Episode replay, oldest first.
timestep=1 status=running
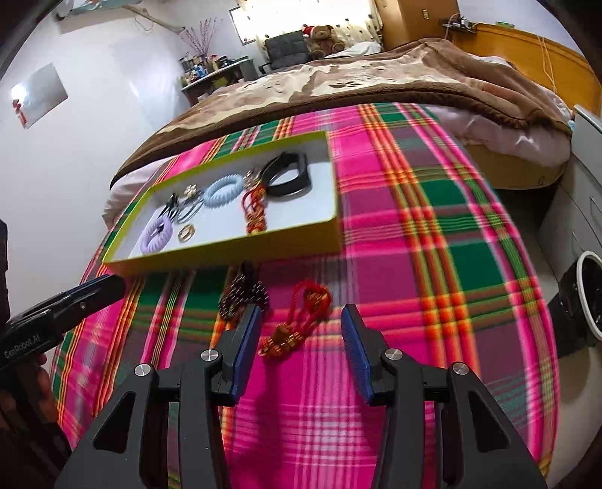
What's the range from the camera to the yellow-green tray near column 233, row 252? 17 centimetres
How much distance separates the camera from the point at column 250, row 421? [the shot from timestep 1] 11 centimetres
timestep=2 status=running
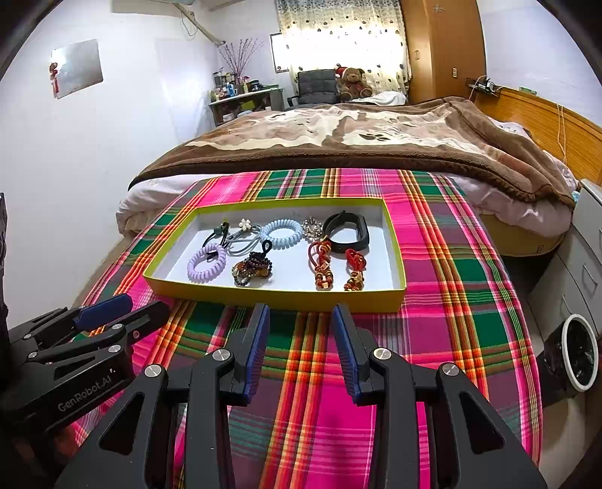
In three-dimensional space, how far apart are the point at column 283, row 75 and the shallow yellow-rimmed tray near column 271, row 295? 284 centimetres
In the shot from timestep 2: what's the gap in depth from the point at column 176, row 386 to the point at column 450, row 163 41 centimetres
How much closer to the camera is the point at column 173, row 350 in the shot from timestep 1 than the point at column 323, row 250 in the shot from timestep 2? 9 centimetres
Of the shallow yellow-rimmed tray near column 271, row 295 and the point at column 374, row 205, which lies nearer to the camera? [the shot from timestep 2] the shallow yellow-rimmed tray near column 271, row 295
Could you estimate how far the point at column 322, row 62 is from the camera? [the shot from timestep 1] 126 centimetres
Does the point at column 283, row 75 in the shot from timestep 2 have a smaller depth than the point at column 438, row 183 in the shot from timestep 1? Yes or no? no
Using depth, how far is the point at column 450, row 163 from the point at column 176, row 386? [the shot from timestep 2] 65 centimetres
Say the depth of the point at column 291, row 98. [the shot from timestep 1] 67 centimetres
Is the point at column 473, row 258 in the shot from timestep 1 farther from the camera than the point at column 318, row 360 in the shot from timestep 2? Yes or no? no
